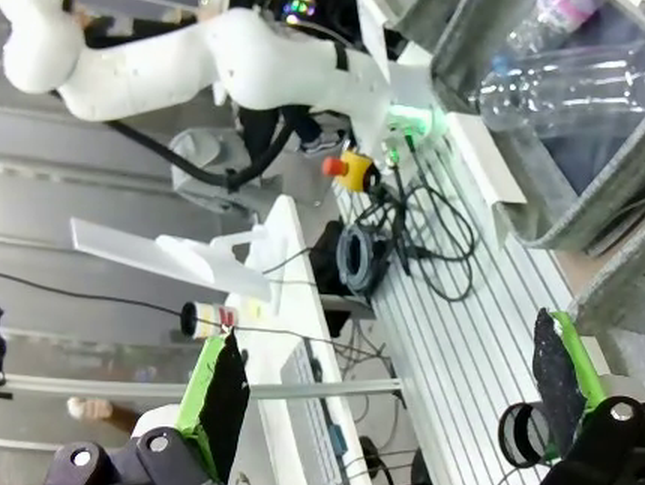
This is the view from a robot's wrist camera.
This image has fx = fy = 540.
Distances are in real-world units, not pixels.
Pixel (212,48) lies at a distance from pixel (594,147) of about 56.3 cm.
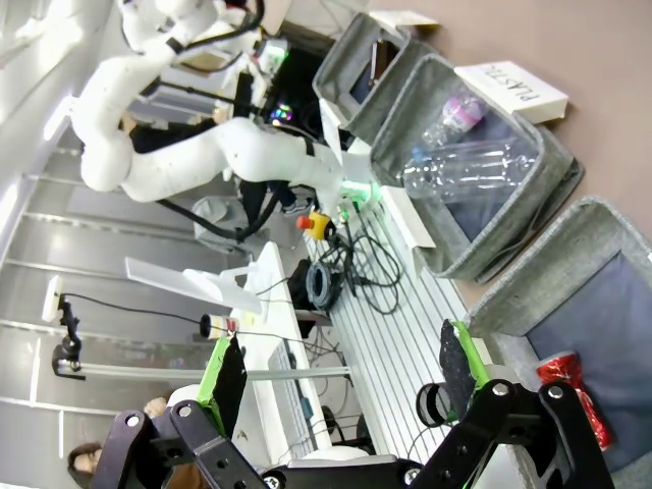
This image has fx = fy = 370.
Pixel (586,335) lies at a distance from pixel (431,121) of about 40.9 cm.
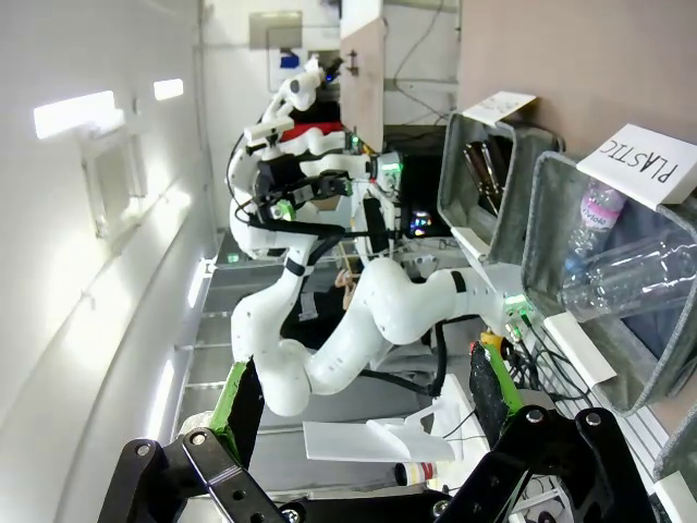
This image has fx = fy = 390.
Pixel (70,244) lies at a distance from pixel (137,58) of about 183.7 cm.
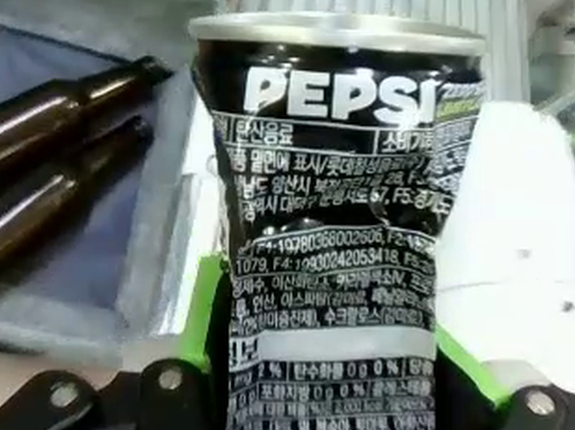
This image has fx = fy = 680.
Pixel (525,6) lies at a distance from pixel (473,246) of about 82.5 cm.
